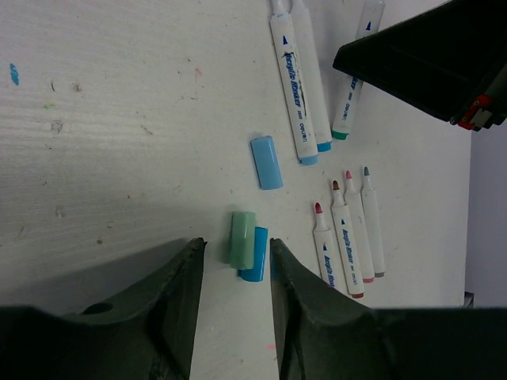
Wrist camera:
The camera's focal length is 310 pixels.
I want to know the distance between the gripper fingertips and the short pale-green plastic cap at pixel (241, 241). 1.9 cm
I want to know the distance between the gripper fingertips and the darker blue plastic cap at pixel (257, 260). 2.9 cm
